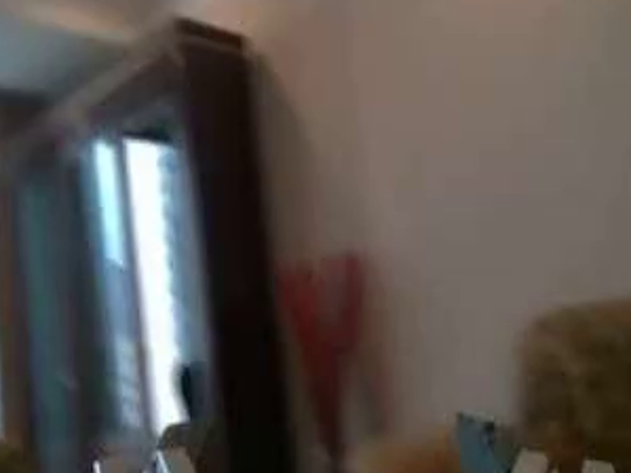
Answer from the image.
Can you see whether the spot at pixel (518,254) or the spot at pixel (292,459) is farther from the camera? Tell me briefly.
The spot at pixel (292,459) sits farther back.
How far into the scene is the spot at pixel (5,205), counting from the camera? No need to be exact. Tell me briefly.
The camera is 3.9 m from the spot at pixel (5,205).
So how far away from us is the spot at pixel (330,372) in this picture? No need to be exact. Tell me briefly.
It's roughly 2.6 m from the lens.
